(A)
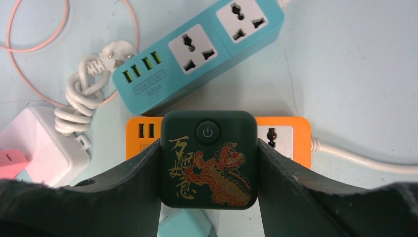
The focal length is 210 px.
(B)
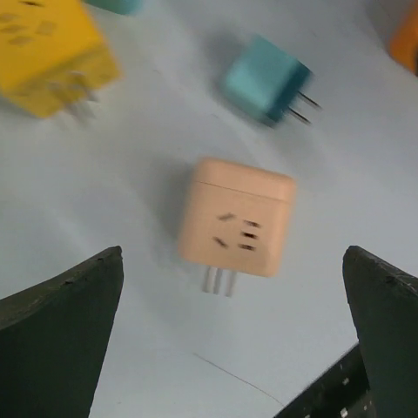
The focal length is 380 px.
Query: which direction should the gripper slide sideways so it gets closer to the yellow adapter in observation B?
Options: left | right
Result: left
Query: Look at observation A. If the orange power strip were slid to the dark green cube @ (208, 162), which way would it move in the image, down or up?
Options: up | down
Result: down
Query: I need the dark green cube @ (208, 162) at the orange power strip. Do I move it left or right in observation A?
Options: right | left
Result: left
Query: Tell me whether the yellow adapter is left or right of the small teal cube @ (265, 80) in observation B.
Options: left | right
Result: left
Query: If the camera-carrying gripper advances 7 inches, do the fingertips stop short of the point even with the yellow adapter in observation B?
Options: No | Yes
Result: No
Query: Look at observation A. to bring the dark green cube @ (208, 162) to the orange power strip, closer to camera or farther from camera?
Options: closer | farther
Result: farther
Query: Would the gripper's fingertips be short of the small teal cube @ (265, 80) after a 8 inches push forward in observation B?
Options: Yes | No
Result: No
